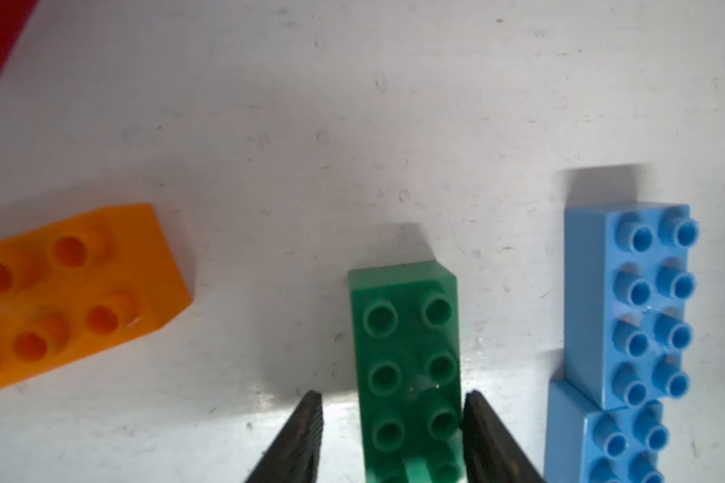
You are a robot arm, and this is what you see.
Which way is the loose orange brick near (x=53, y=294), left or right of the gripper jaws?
I'd say left.
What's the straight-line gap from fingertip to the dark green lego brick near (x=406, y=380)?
About 10 mm straight-line.
